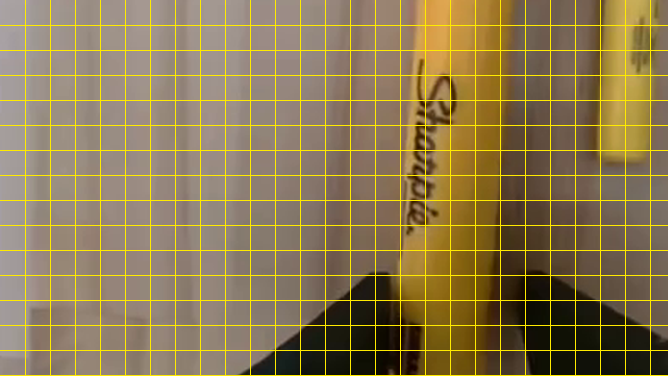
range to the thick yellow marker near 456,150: 8.8 cm
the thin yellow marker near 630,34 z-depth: 8.8 cm
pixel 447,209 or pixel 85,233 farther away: Pixel 85,233
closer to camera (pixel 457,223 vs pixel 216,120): Pixel 457,223
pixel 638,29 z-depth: 8.8 cm
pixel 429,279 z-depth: 8.8 cm
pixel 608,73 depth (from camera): 9.1 cm
